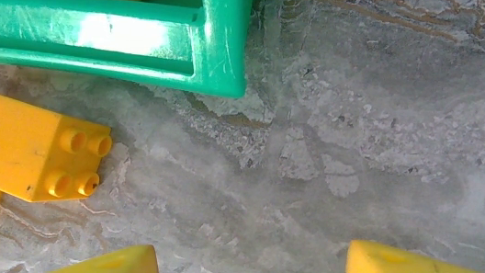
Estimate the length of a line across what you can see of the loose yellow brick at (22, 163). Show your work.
Actual span ≈ 3.1 cm
Edges: (13, 195), (39, 107)
Apparent span = sqrt((39 - 13)^2 + (195 - 107)^2) = 92 px
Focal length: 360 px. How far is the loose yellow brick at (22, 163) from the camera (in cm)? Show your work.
Distance = focal length * actual span / apparent span = 360 * 3.1 / 92 = 12.1 cm
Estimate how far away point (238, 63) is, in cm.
10.4
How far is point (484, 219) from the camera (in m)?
0.121
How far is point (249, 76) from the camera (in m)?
0.145
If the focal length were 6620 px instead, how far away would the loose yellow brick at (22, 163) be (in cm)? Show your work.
Distance = focal length * actual span / apparent span = 6620 * 3.1 / 92 = 223.1 cm
